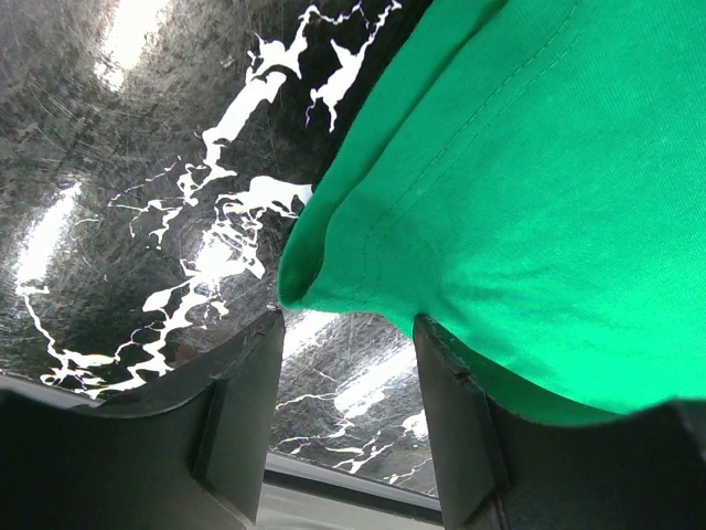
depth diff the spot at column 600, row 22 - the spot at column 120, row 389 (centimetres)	-10.1
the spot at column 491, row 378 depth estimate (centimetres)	9.0
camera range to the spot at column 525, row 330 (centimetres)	18.0
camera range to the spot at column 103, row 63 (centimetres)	10.3
